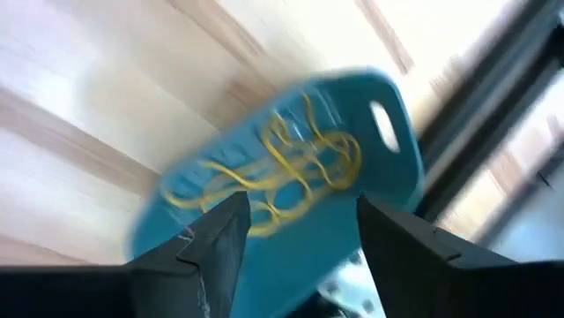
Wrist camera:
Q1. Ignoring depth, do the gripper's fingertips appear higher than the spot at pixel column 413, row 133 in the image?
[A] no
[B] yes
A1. [A] no

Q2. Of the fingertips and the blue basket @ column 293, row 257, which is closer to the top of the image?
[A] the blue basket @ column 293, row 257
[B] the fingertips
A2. [B] the fingertips

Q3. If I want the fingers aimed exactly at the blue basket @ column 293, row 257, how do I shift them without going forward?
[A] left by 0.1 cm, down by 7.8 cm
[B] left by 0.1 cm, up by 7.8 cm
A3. [A] left by 0.1 cm, down by 7.8 cm

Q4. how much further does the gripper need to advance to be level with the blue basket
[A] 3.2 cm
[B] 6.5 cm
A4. [B] 6.5 cm

